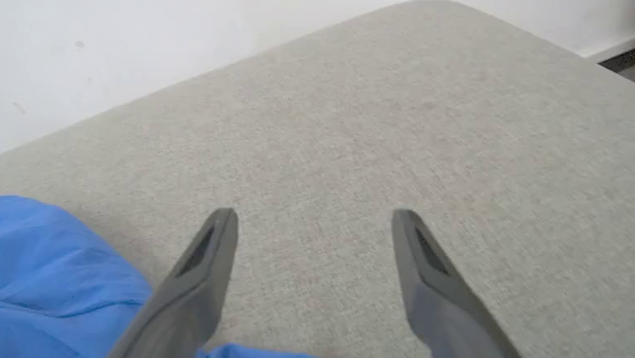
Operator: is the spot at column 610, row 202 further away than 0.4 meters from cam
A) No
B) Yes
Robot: A
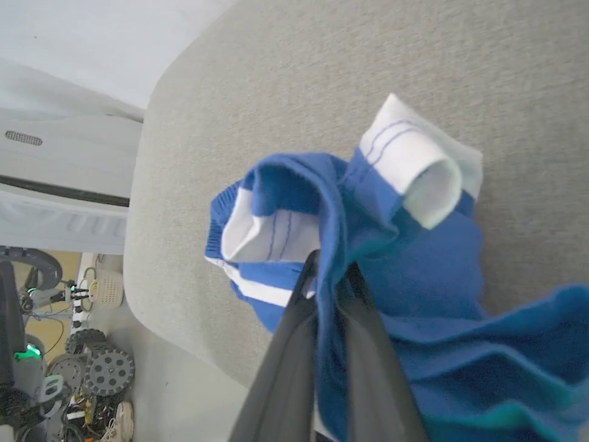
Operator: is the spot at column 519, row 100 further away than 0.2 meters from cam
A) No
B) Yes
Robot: A
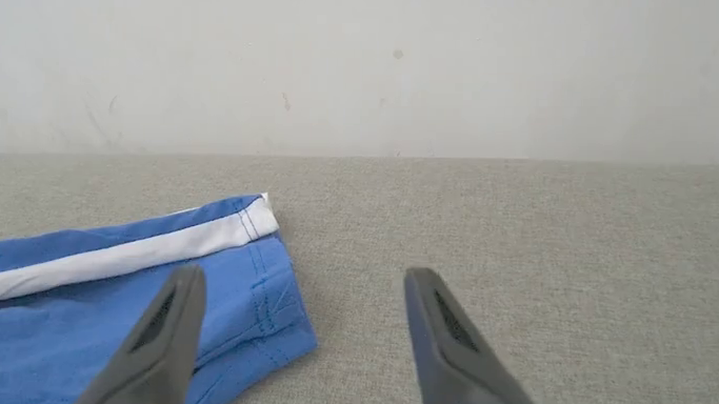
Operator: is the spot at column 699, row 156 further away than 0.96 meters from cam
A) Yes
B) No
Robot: B
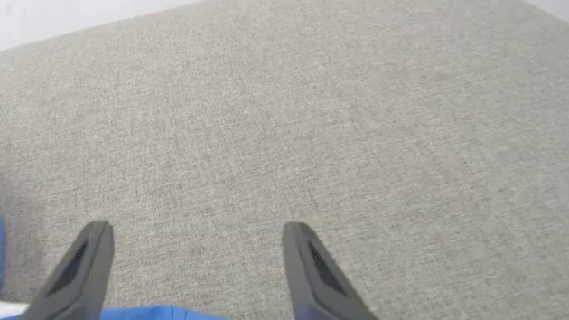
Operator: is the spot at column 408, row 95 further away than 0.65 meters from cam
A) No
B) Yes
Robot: A
